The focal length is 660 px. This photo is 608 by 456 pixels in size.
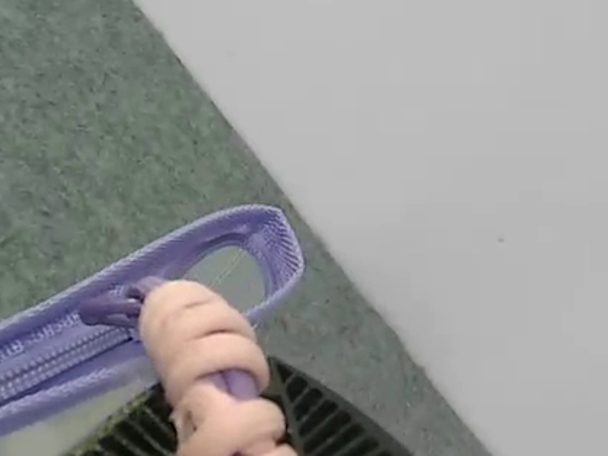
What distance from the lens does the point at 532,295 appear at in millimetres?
505

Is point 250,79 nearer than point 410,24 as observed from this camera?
No

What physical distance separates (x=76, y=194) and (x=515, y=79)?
0.976 feet

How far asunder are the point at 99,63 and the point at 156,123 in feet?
0.190

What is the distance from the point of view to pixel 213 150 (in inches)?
20.71

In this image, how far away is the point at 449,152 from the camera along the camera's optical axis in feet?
1.594

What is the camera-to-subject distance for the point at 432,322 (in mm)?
558

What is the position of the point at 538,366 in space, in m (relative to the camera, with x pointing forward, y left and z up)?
(0.530, -0.190, -0.112)

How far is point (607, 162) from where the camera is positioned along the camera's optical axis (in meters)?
0.442

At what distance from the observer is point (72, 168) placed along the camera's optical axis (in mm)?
426

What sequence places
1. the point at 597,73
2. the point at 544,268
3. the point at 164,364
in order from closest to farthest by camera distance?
the point at 164,364, the point at 597,73, the point at 544,268

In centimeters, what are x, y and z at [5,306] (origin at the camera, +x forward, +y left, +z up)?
(35.4, 16.1, -4.3)

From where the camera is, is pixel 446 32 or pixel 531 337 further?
pixel 531 337

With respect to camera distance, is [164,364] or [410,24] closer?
[164,364]

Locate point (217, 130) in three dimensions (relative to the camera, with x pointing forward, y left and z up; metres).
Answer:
(0.541, 0.071, 0.080)

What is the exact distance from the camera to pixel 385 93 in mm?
489

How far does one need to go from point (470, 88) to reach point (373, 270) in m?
0.175

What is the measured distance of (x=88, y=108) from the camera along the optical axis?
1.508 ft

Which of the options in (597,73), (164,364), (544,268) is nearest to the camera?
(164,364)

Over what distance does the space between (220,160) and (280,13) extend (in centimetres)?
12.1

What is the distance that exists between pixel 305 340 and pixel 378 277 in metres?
0.101

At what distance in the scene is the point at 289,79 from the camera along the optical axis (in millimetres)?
519

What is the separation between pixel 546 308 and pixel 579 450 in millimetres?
139
